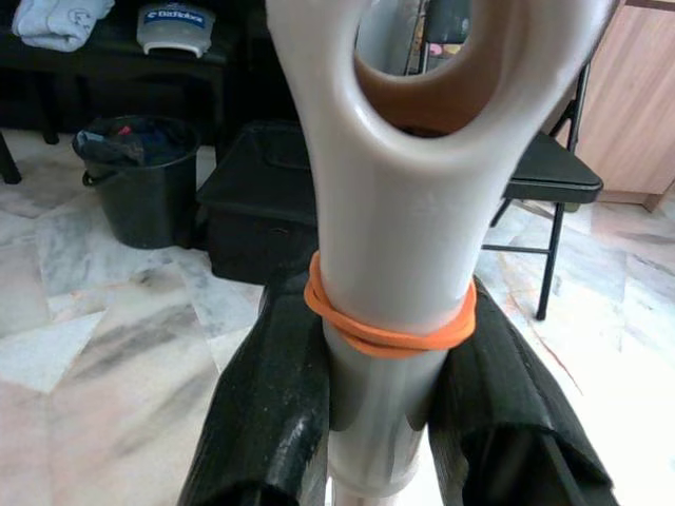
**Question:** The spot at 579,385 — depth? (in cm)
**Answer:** It's roughly 101.8 centimetres from the lens.

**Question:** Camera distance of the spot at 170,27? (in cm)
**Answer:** About 106.0 centimetres from the camera.

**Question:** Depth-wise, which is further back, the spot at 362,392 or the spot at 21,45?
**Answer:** The spot at 21,45 is more distant.

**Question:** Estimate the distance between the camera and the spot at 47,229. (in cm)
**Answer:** Depth: 117.8 centimetres.

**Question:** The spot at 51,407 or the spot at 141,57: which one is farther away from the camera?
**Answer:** The spot at 141,57 sits farther back.

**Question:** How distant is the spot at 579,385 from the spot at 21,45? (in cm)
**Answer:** ~154.6 centimetres

